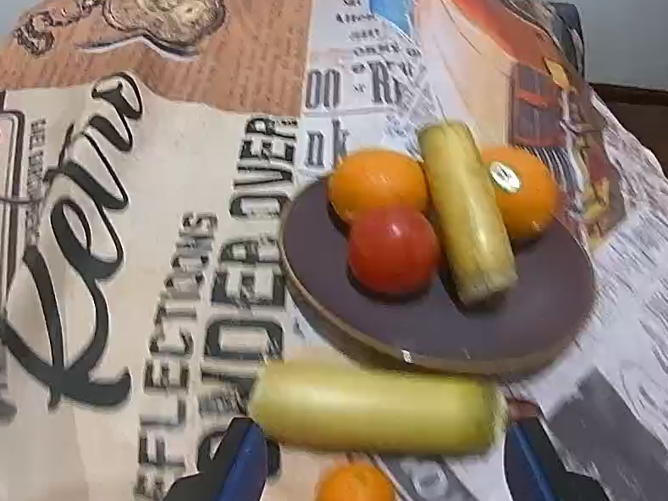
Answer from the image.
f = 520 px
Horizontal move in the image needed to bring the small orange @ column 375, row 176 to the printed cloth @ column 36, row 325: left.
The red tomato @ column 394, row 244 is offset from the small orange @ column 375, row 176, in the camera's directions, by 1 cm to the right, 4 cm down and 3 cm back.
the on-screen vertical direction for getting the red tomato @ column 394, row 244 to the printed cloth @ column 36, row 325 is down
